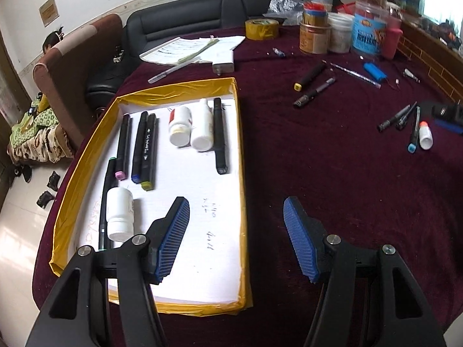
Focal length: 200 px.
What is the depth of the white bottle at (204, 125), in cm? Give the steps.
True size ≈ 2.7 cm
Opposite edges: (192, 125), (212, 125)
Apparent size = 212 − 192 = 20 px
Distance from the camera = focal length × true size / apparent size = 200 × 2.7 / 20 = 27.0 cm
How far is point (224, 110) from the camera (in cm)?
31.7
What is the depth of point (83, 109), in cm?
106.9
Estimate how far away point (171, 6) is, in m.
1.206
